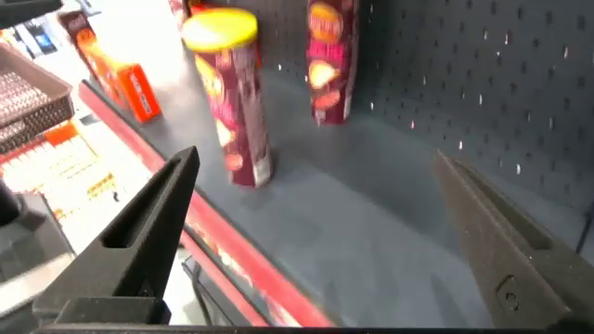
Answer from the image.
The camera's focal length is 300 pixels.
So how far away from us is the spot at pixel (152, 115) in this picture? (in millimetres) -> 555
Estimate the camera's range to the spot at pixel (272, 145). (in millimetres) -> 481
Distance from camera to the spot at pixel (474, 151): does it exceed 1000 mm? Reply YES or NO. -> NO.
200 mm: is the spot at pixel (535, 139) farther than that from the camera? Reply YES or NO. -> YES.
